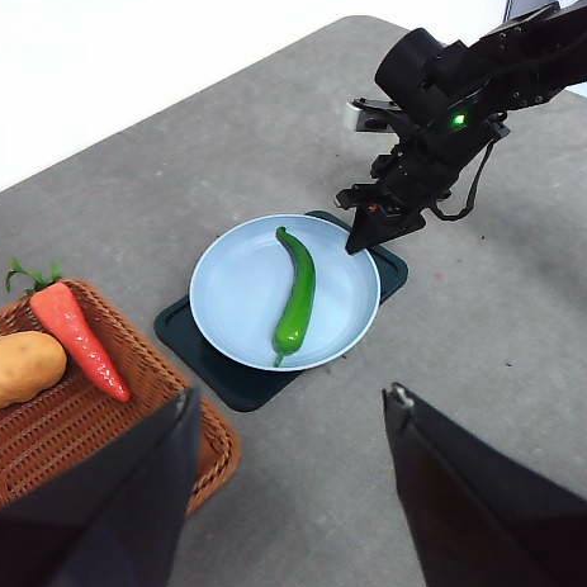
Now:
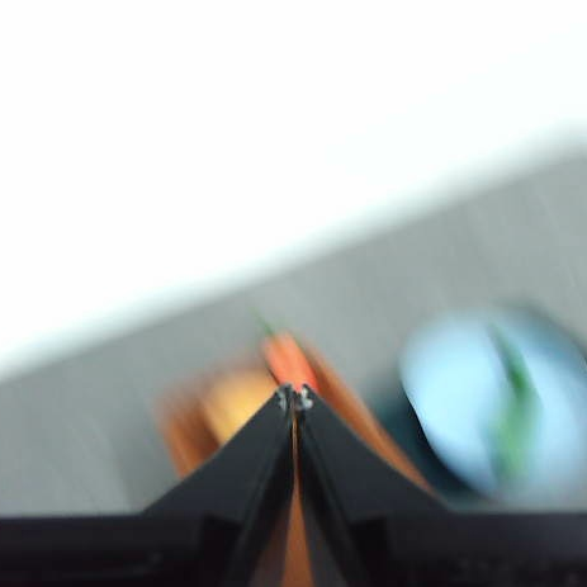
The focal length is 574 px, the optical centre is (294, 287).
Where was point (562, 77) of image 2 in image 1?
out of view
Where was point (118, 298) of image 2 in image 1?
out of view
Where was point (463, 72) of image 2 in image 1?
out of view
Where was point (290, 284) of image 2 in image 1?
[56, 190]
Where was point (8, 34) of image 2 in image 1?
out of view
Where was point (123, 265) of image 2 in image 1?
out of view
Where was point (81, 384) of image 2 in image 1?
out of view
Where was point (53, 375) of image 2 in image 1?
out of view
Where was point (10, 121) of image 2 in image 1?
out of view
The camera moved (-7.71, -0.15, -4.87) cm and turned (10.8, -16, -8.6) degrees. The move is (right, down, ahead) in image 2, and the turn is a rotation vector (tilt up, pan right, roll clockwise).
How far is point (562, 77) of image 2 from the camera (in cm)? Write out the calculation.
Same point in image 1: out of view, so can't triangulate
Depth ~ 106.4 cm
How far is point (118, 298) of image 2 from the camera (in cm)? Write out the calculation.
Same point in image 1: out of view, so can't triangulate
Depth ~ 84.4 cm
